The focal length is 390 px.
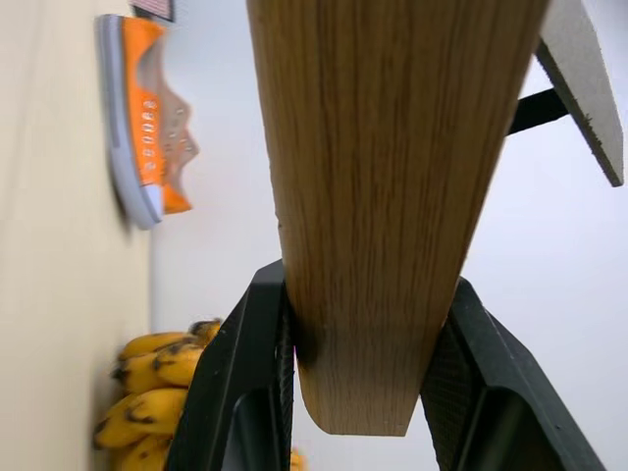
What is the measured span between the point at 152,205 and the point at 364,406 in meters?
0.41

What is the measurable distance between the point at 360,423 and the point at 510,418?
0.05 metres

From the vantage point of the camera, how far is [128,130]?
425 mm

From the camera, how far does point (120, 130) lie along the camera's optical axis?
42.1cm

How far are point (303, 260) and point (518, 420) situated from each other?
0.04 metres

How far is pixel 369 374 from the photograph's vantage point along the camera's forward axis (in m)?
0.08

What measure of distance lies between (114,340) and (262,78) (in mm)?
427

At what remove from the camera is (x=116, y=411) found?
1.066ft

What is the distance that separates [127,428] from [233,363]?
1.032ft

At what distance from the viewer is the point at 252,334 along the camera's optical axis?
6.5cm

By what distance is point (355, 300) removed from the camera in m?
0.07

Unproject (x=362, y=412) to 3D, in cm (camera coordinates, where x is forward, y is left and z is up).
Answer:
(9.7, -1.3, -4.5)

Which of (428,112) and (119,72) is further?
(119,72)

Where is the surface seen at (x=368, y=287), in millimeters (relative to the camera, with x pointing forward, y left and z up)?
(64, -9, -9)

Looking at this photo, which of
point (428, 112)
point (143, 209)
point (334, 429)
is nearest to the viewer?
point (428, 112)

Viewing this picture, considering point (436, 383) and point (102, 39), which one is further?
point (102, 39)

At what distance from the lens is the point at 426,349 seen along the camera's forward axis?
73 mm

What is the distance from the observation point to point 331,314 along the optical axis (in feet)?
0.23

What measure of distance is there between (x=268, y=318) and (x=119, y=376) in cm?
33.1

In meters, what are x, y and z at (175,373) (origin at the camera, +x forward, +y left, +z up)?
(0.319, 0.114, -0.115)

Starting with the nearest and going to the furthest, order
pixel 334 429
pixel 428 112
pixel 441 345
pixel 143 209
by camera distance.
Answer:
pixel 428 112 < pixel 441 345 < pixel 334 429 < pixel 143 209

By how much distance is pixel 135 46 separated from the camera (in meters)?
0.46

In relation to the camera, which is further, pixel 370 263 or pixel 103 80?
pixel 103 80
